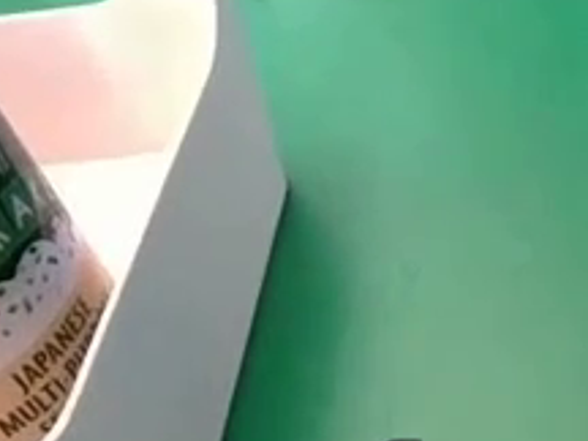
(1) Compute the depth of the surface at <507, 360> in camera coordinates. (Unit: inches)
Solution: 7.8 in
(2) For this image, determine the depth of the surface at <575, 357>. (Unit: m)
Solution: 0.193 m
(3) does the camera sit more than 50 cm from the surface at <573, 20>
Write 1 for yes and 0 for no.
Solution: 0
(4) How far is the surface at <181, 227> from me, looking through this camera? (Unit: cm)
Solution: 18.2 cm
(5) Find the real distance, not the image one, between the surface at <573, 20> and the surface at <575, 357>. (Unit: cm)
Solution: 14.3 cm
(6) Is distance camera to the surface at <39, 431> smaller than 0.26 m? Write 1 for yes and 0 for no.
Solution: 1
